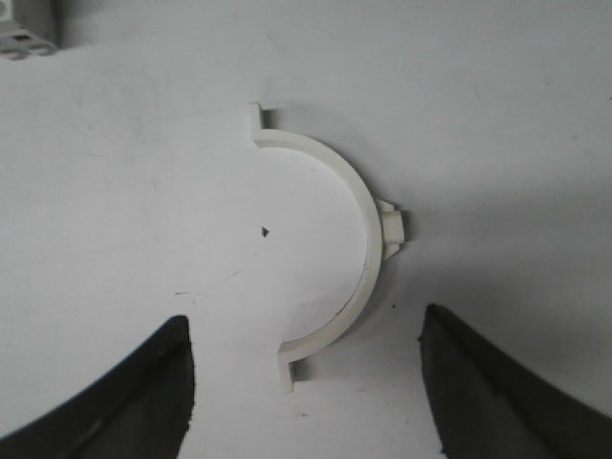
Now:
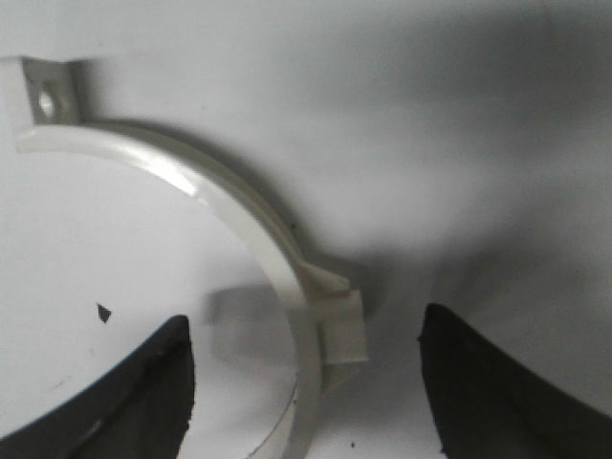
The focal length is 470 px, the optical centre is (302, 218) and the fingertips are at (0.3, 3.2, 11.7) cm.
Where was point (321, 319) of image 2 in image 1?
[382, 221]
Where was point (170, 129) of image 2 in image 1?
[312, 136]
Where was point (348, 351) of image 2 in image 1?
[395, 237]
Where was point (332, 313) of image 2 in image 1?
[387, 220]
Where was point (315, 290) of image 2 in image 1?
[379, 209]
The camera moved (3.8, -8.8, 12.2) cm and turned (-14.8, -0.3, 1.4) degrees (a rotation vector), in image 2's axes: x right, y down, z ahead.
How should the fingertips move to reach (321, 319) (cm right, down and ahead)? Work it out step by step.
In image 1: (382, 221)
Lens distortion: small
With the camera's turn undone = (382, 221) rotated by (14.8, 0.3, -1.4) degrees = (386, 95)
Disparity in y = 95 - 319 = -224 px
Pixels from centre = 95 - 218 = -123 px
Depth = (focal length * move down - pixels from centre * move ahead) / disparity = (470 * (-8.8) - (-123) * 12.2) / (-224) = (-4136 - (-1500.6)) / (-224) = -2635.4 / (-224) = 11.8 cm
Right of the camera = (x - centre x) * depth / focal length = (321 - 302) * 11.8 / 470 = 0.5 cm
Down from the camera = (y - centre y) * depth / focal length = (319 - 218) * 11.8 / 470 = 2.5 cm
Offset = (right, down, depth) - fingertips = (0.5, 2.5, 11.8) - (0.3, 3.2, 11.7) = (0.2, -0.7, 0.1) cm
Would the fingertips close on that exact spot? yes
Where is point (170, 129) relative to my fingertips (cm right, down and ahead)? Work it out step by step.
In image 1: (312, 136)
Lens distortion: small
With the camera's turn undone = (312, 136) rotated by (14.8, 0.3, -1.4) degrees = (312, 2)
Disparity in x = 312 - 170 = 142 px
Pixels from centre = 312 - 302 = 10 px
Depth = (focal length * move right - pixels from centre * move ahead) / disparity = (470 * 3.8 - 10 * 12.2) / 142 = (1786 - 122) / 142 = 1664 / 142 = 11.7 cm
Right of the camera = (x - centre x) * depth / focal length = (170 - 302) * 11.7 / 470 = -3.3 cm
Down from the camera = (y - centre y) * depth / focal length = (129 - 218) * 11.7 / 470 = -2.2 cm
Offset = (right, down, depth) - fingertips = (-3.3, -2.2, 11.7) - (0.3, 3.2, 11.7) = (-3.6, -5.4, 0.0) cm
Would the fingertips close on that exact spot? no
